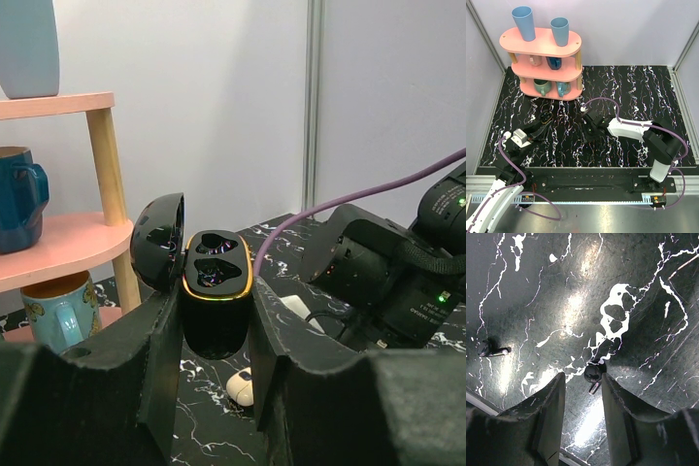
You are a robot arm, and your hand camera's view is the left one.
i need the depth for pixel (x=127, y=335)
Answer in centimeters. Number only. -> 8.5
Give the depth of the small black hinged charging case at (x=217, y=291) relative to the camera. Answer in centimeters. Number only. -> 11.6
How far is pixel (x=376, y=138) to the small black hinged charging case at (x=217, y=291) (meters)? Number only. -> 0.894
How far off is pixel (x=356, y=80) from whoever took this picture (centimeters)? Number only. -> 90.1
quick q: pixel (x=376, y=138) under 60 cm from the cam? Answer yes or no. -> no
